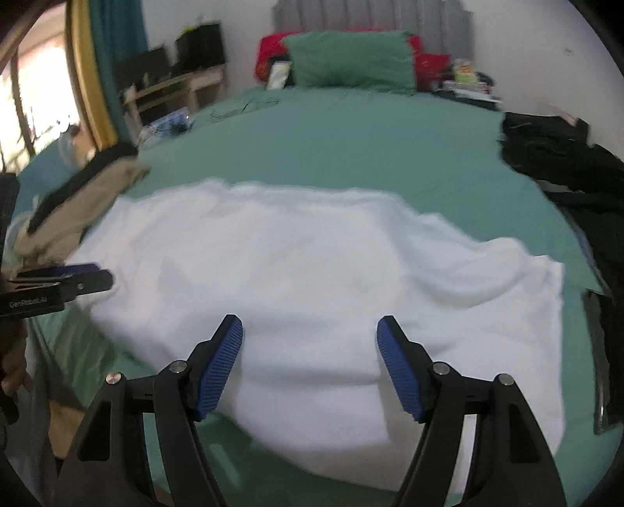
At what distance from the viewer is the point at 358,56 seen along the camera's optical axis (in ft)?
2.636

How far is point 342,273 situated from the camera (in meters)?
0.160

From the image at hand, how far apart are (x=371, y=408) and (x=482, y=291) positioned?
115mm

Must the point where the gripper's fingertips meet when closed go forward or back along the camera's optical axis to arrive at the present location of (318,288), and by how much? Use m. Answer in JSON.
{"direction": "forward", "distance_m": 0.026}

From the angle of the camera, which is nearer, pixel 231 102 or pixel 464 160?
pixel 464 160

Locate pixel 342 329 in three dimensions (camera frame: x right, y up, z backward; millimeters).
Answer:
(17, -40, -135)

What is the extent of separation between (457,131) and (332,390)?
64.1 cm

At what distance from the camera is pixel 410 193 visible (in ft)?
0.925

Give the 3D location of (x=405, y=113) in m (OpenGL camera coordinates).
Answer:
(0.269, 0.422, -0.565)

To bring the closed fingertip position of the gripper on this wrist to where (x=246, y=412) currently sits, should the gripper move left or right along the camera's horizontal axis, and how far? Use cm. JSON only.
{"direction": "left", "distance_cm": 3.9}

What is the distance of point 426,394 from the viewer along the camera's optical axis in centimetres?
6.6

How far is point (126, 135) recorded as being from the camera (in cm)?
110.8

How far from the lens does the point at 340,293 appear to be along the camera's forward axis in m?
0.151

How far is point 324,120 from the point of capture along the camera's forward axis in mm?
523

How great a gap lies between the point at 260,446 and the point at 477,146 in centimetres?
61.3

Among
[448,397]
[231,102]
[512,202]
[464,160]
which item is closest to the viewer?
[448,397]

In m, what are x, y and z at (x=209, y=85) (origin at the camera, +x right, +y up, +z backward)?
(-0.824, 1.397, -1.424)

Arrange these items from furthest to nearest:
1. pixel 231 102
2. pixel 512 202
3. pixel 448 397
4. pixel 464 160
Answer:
pixel 231 102 > pixel 464 160 > pixel 512 202 > pixel 448 397

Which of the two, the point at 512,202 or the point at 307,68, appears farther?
the point at 307,68

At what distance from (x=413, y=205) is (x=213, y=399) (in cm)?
27.4

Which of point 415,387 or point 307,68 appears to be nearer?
point 415,387

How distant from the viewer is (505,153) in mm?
358

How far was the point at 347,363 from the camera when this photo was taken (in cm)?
12.2

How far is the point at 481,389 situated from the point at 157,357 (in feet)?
0.638

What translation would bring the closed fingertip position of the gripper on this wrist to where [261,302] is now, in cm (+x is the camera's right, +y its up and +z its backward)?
(-3.4, 0.9, -2.2)

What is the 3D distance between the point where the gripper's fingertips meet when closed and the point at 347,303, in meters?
0.028

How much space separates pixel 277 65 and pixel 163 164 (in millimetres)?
1085
